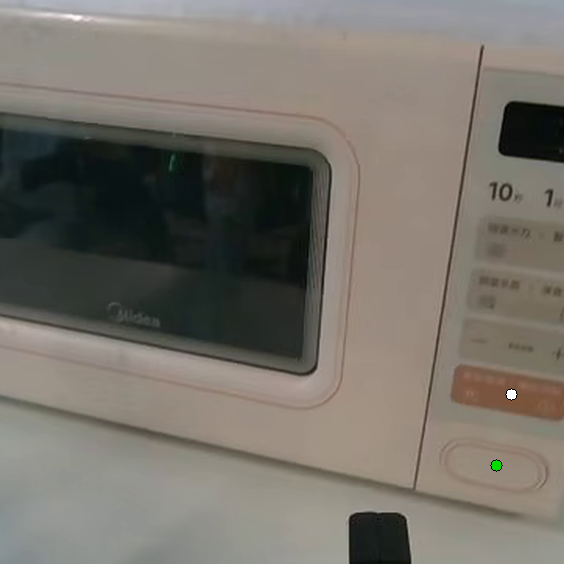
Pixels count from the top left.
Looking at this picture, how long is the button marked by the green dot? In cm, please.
roughly 5.6 centimetres

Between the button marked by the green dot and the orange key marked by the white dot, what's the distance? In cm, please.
roughly 4.3 centimetres

